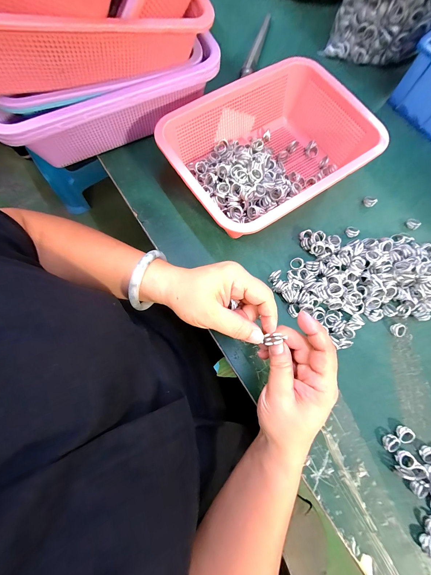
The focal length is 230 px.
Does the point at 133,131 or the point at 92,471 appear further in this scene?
the point at 133,131

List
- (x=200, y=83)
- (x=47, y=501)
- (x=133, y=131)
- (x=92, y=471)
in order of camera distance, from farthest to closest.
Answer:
(x=133, y=131), (x=200, y=83), (x=92, y=471), (x=47, y=501)

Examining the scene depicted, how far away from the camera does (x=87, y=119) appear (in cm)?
28.0

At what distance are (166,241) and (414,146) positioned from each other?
457 millimetres

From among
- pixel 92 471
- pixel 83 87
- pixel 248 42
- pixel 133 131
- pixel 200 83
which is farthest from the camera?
pixel 248 42

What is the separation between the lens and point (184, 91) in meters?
0.318

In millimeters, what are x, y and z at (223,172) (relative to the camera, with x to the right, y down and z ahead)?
(11, -160, 322)

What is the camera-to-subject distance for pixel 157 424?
195mm

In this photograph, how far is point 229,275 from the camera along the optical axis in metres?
0.205

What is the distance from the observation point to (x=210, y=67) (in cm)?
30.4

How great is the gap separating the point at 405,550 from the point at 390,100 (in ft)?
2.138

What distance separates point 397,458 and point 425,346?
0.143 metres

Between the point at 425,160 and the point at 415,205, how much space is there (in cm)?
9.8

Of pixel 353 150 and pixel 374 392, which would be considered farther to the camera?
pixel 353 150

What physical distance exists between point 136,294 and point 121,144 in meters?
0.271

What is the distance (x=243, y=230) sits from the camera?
10.11 inches

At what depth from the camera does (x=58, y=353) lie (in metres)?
0.155

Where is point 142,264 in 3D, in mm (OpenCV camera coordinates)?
(-73, -23, 230)

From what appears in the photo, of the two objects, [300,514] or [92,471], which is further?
[300,514]

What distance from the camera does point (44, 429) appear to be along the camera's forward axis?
0.457 feet

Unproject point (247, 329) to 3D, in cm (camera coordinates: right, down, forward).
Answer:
(2.9, 3.8, 20.7)

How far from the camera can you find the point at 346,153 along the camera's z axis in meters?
0.344

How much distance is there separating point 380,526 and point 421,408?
0.453 ft
